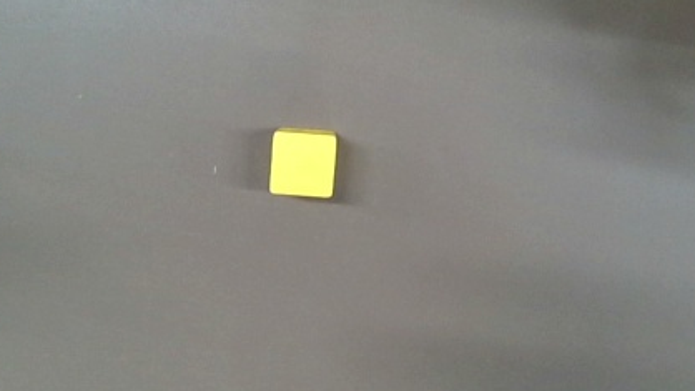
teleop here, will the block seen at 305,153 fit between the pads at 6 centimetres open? yes
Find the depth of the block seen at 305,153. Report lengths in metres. 0.500
